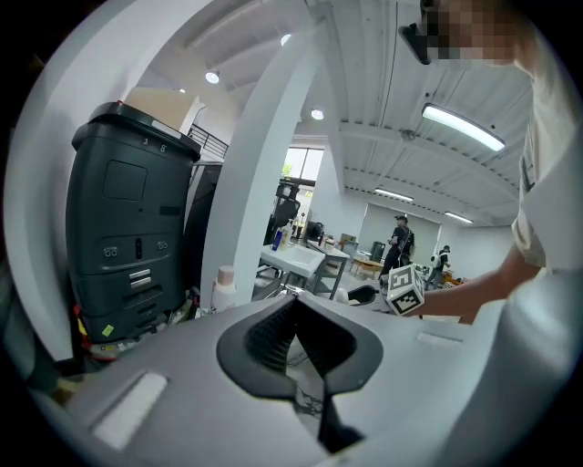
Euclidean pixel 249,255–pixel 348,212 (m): 4.99
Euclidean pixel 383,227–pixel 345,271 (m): 2.50
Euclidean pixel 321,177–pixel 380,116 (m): 3.89
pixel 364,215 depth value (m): 4.86
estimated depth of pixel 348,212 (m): 4.99
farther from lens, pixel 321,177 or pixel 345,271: pixel 321,177
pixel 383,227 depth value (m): 4.68
